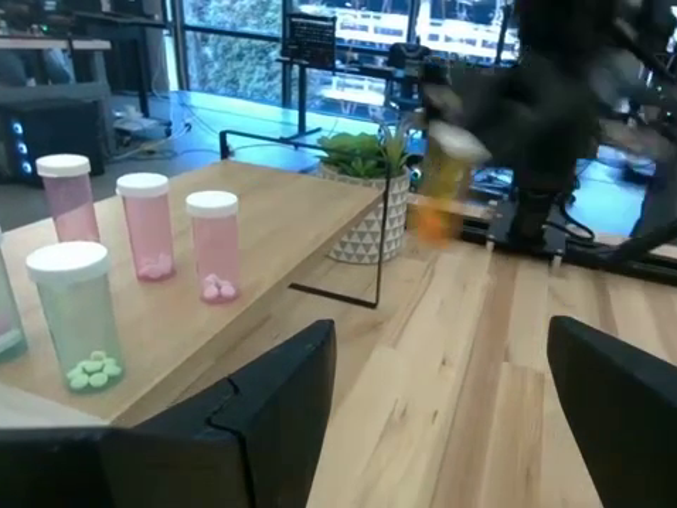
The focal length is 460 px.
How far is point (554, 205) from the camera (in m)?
0.740
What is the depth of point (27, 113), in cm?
256.4
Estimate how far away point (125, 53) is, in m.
3.496
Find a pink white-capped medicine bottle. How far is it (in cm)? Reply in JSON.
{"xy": [211, 205], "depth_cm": 24.4}
